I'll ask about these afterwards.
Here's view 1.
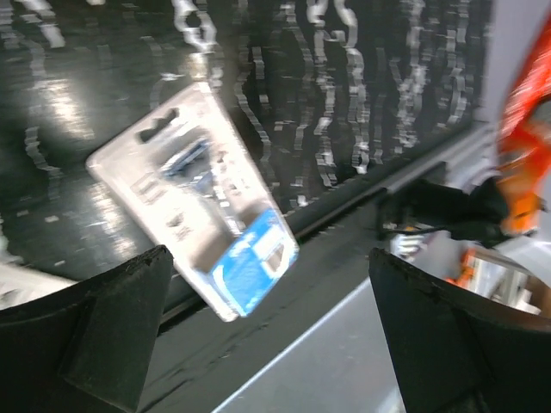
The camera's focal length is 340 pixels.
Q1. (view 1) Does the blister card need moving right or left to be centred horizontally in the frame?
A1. Right.

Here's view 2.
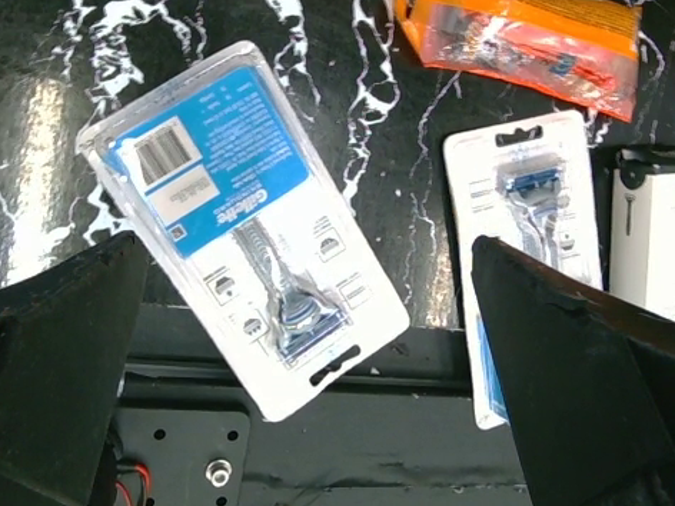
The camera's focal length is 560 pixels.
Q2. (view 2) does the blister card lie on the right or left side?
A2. Left.

